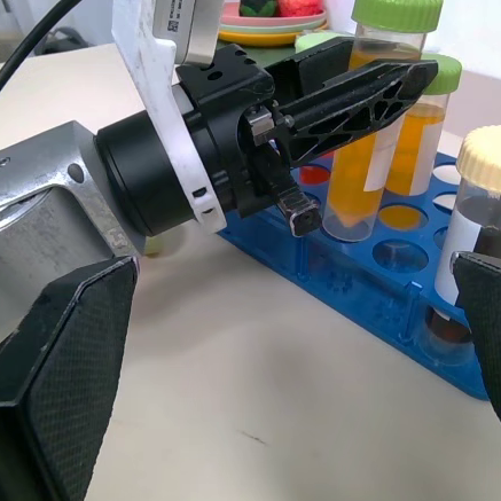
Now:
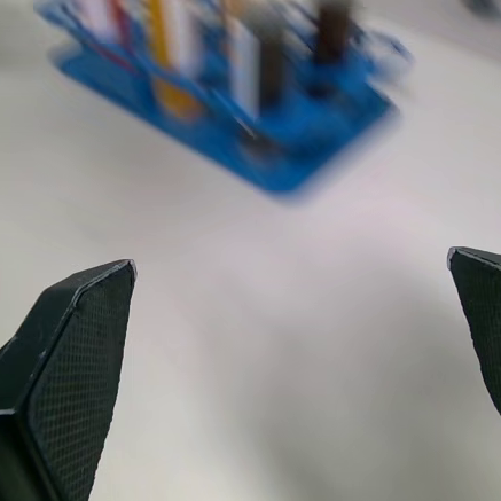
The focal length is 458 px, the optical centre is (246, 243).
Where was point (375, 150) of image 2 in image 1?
out of view
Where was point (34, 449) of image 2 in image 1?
on the gripper
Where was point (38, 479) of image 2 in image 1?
on the gripper
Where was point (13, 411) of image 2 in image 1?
on the gripper
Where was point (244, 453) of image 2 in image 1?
out of view
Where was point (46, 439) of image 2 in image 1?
on the gripper
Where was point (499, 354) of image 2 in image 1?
on the gripper
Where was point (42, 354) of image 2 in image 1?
on the gripper
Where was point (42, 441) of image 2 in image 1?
on the gripper
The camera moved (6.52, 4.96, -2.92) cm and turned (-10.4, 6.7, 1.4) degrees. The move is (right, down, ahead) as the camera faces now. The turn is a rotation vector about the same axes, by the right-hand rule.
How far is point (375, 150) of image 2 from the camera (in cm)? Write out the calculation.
Same point in image 1: out of view, so can't triangulate
Depth by eye ≈ 28.9 cm
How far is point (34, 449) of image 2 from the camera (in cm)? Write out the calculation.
Same point in image 1: it moves with the camera, so can't triangulate
Depth by eye ≈ 5.9 cm
